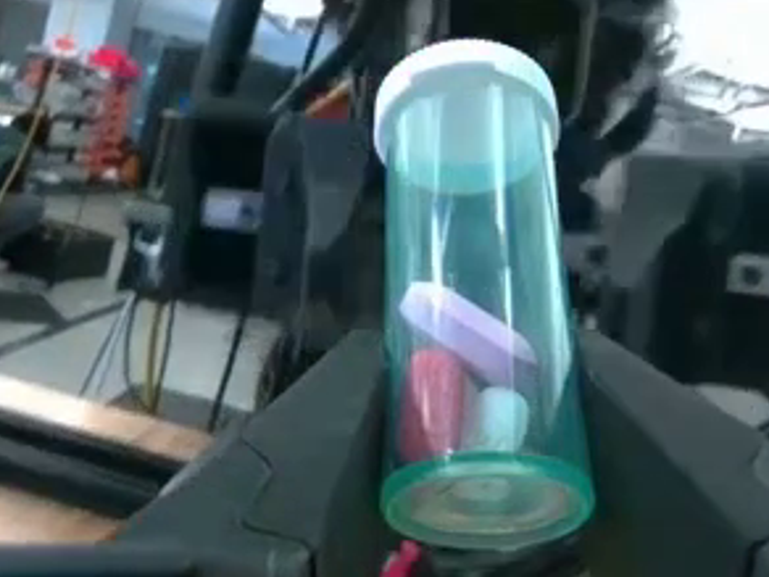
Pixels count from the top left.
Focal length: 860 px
[INFO] object width the vial: 2.2cm.
[INFO] the vial z distance from camera: 8.7cm.
